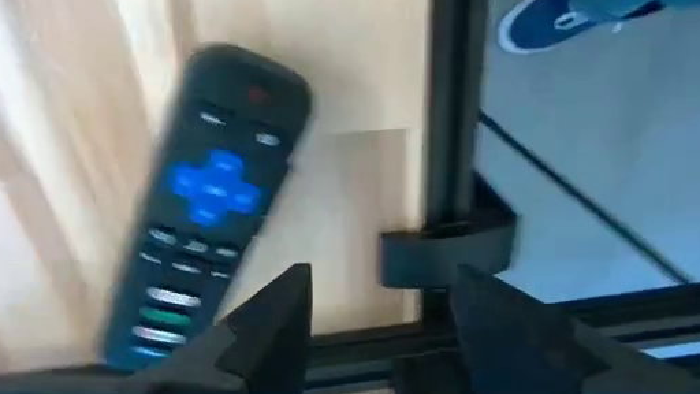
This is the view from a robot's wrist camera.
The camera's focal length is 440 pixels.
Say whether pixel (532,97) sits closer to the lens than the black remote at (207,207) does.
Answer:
No.
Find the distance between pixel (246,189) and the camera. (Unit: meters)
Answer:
0.135
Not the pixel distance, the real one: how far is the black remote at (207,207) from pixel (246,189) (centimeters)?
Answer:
1.3
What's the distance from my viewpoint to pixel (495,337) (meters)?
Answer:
0.081
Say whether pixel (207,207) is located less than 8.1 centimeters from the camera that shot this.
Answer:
No.
